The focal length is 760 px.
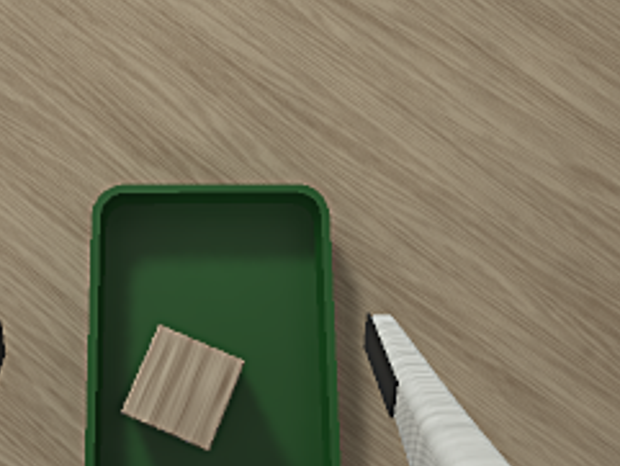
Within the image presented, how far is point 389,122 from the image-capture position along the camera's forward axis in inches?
16.14

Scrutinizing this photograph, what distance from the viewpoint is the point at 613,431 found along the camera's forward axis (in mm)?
394

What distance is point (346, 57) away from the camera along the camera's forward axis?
41.4 centimetres

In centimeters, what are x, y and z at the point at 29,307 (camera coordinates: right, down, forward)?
(-13.9, 3.7, 36.4)

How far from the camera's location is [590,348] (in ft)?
1.314

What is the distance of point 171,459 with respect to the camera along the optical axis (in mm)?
357

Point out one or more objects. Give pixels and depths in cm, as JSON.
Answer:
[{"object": "cube", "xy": [183, 387], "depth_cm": 32.5}, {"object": "tray", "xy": [230, 299], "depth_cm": 37.6}]

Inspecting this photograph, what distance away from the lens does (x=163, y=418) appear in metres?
0.322

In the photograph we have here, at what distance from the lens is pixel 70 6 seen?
0.398 m

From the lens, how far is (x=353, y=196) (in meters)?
0.399
